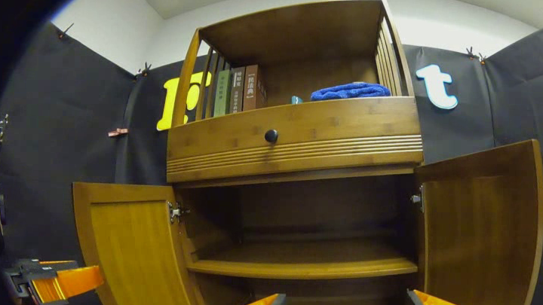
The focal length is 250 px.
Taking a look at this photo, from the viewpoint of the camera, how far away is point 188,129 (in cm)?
53.7

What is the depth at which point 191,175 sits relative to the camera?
1.662ft

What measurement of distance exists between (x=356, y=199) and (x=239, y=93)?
1.853ft

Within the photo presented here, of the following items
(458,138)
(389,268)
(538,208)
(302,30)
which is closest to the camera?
(538,208)

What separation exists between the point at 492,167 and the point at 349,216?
64.0 cm

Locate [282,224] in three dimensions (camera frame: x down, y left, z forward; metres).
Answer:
(0.287, -0.031, 0.818)

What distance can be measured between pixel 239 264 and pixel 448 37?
163.1 centimetres

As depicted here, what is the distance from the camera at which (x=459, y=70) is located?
94.9 centimetres

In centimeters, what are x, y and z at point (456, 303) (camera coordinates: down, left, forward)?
(24.2, -24.9, 20.1)

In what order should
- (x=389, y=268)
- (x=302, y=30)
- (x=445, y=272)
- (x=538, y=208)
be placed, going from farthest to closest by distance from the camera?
(x=302, y=30)
(x=389, y=268)
(x=445, y=272)
(x=538, y=208)

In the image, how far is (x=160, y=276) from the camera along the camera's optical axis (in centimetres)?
42.1

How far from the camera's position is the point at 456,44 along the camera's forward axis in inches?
39.09

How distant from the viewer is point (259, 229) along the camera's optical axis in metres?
0.836

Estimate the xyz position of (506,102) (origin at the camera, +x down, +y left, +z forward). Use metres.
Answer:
(-0.358, -1.111, 0.759)

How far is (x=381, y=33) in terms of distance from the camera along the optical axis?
24.88 inches

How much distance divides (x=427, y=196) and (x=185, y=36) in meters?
1.642

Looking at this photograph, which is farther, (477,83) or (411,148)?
(477,83)

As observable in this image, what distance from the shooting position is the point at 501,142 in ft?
2.615

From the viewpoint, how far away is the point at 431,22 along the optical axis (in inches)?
41.80

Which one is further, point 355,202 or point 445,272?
point 355,202

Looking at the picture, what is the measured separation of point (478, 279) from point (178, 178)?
1.901 feet

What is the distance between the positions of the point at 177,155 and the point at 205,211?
22.4 cm

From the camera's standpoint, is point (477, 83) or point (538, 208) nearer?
point (538, 208)
